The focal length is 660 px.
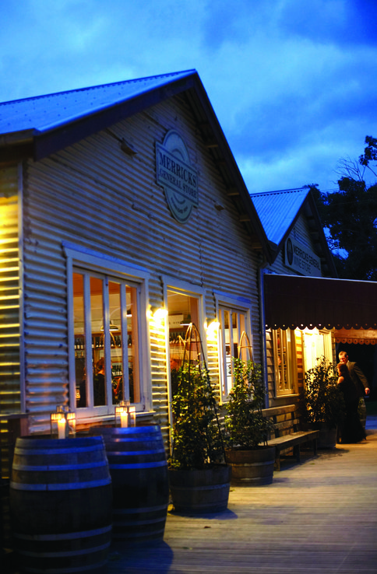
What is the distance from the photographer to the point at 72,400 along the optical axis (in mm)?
6250

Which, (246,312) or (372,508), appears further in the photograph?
(246,312)

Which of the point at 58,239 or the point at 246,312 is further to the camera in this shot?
the point at 246,312

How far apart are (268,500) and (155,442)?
252cm

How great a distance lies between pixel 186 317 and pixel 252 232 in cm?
261

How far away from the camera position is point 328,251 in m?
19.3

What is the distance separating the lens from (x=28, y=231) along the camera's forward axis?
5867 mm

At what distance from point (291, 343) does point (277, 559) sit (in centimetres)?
1008

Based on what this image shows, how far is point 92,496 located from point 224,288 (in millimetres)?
6631

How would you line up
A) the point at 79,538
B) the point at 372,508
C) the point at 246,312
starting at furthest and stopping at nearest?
the point at 246,312 → the point at 372,508 → the point at 79,538

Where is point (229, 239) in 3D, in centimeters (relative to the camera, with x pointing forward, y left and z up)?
(1134, -70, 81)

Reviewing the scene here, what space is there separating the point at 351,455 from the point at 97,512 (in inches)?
327

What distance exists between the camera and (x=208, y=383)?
784 cm

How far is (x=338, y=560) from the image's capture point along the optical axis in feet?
16.6

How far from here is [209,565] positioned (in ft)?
16.6

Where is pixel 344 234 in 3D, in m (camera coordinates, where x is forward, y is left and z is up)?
(39.72, -9.43, 3.17)

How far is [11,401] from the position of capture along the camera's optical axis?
5598 mm

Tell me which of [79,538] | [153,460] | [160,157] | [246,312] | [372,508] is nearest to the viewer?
[79,538]

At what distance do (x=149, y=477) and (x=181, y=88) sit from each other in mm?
5606

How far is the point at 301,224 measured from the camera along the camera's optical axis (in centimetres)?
1752

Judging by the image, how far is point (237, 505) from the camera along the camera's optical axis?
7426 mm

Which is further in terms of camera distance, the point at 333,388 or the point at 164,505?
the point at 333,388

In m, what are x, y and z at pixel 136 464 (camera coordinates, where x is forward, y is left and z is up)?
(5.56, 0.44, -1.50)
